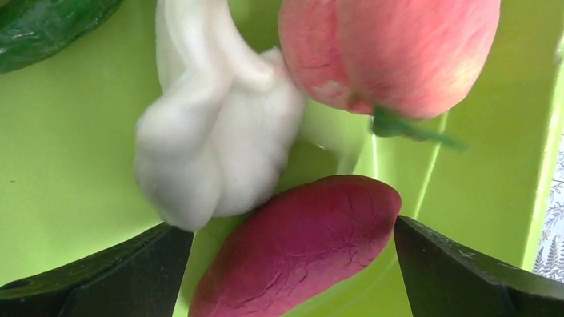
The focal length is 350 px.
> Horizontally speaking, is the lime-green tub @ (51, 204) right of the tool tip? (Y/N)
N.
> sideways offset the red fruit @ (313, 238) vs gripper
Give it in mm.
Right by 8 mm.
